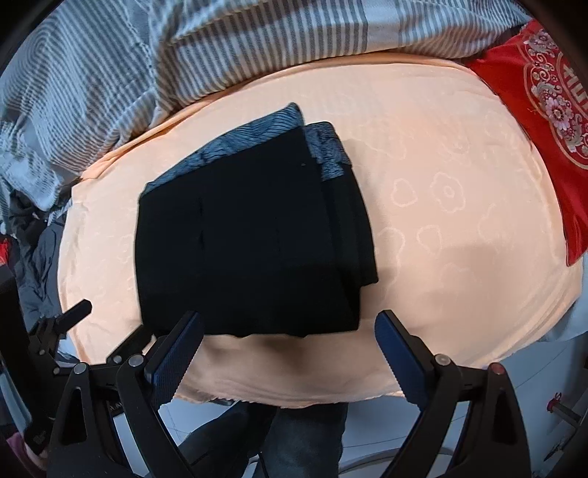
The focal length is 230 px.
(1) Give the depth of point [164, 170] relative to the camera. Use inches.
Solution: I'd say 12.9 inches.
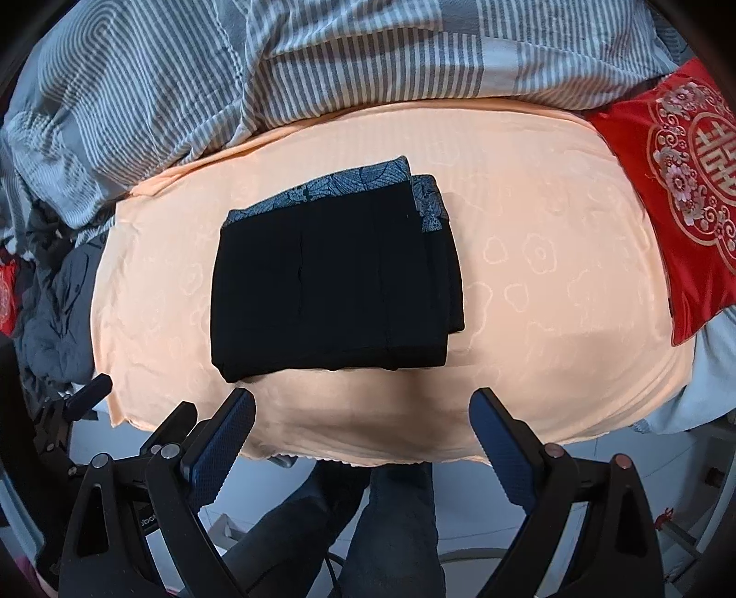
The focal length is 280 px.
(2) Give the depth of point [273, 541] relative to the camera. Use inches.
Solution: I'd say 12.1 inches.
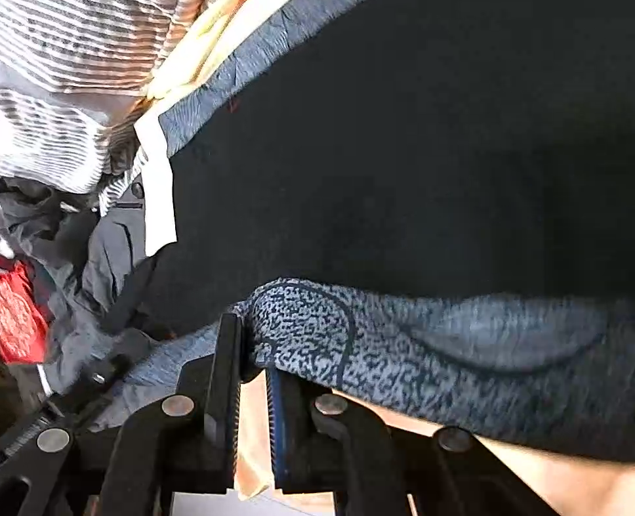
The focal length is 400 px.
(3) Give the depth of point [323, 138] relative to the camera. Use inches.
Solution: I'd say 10.2 inches.
